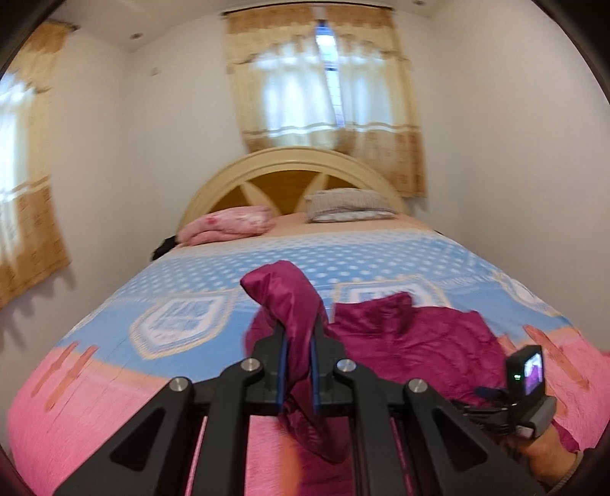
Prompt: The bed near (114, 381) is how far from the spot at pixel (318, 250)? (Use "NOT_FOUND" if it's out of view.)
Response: My estimate is 0.88 m.

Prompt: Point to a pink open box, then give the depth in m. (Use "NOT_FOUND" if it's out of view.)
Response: NOT_FOUND

